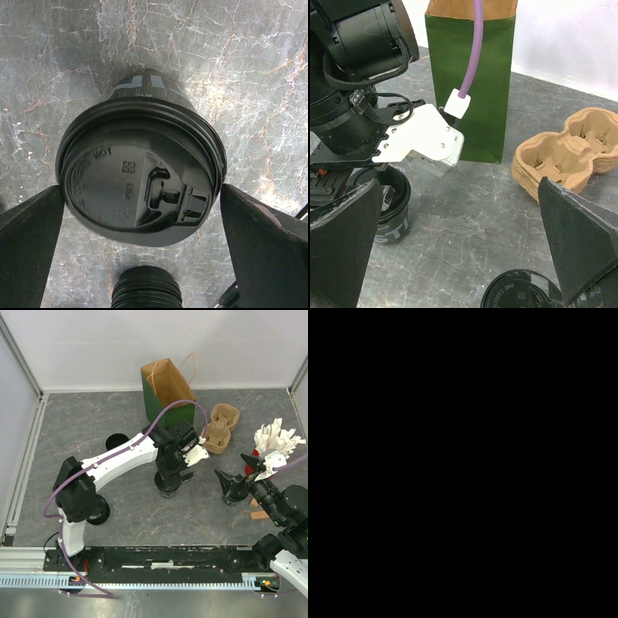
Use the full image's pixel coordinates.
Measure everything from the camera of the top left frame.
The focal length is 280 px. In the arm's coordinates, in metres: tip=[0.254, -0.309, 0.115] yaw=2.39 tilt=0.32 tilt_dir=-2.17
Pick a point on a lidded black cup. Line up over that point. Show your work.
Lidded black cup: at (137, 180)
Going straight down, the gripper lands at: (140, 189)
Gap right in the picture ≈ 0.000 m
Gap up in the picture ≈ 0.011 m
Picture right, in the arm's axes = (cos(yaw), sin(yaw)) = (cos(2.39), sin(2.39)) = (-0.731, 0.683)
Picture up, in the arm's axes = (-sin(yaw), cos(yaw)) = (-0.683, -0.731)
Move = gap right * picture right + gap up * picture up = 0.000 * (-0.731, 0.683) + 0.011 * (-0.683, -0.731) = (-0.008, -0.008) m
Goal = tip + move = (0.254, -0.309) + (-0.008, -0.008) = (0.246, -0.317) m
Distance to move = sqrt((-0.008)^2 + (-0.008)^2) = 0.011 m
Already lined up (within 0.02 m)? 0.011 < 0.02, so yes
